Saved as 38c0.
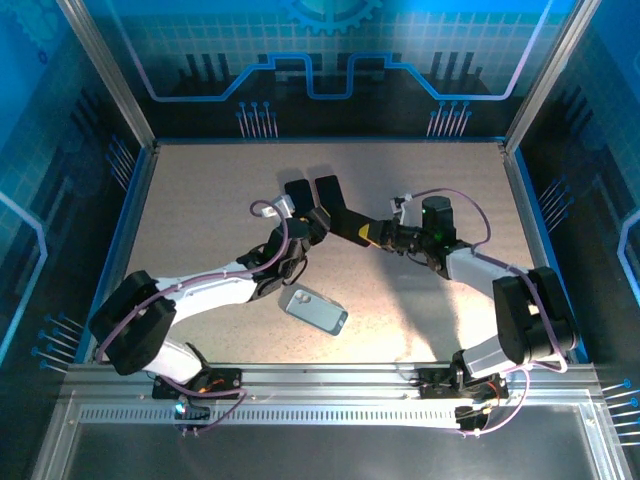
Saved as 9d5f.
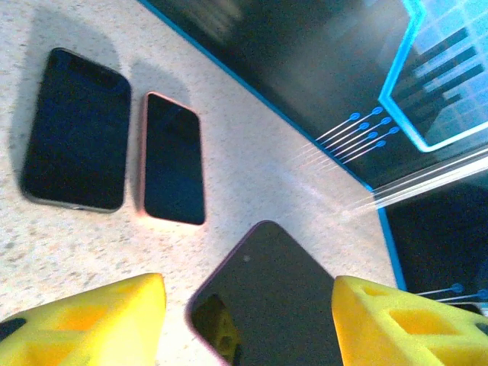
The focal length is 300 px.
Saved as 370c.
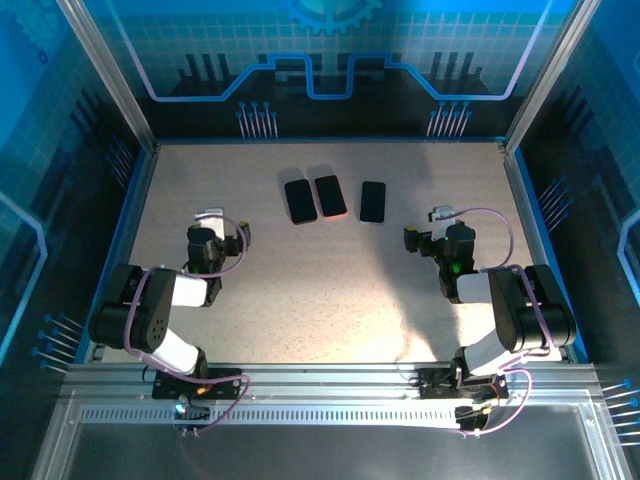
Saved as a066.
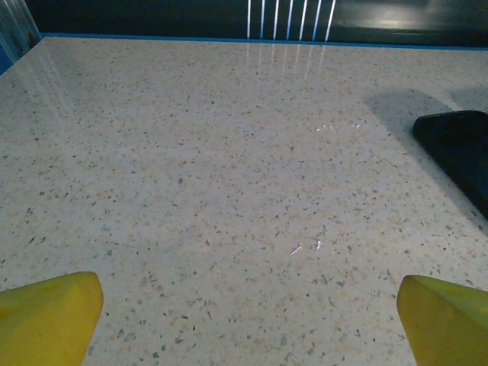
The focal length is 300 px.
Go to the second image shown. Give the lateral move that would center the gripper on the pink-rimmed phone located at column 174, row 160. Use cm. left by 7.8 cm
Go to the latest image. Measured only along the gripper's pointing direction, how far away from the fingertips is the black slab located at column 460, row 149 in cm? 16.2 cm
